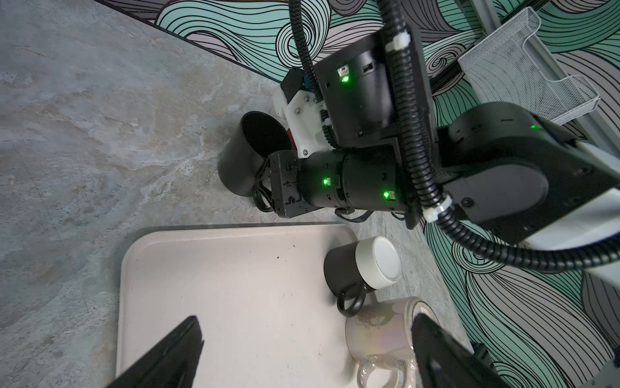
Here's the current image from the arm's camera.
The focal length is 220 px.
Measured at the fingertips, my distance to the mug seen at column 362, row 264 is 9.9 inches.
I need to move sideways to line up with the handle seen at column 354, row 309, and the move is 2.9 inches to the right.
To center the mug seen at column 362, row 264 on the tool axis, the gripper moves 3.5 inches to the right and 5.5 inches down.
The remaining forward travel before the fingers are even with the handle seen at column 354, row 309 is 6.1 inches.
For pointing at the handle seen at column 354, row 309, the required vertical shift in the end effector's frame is down.
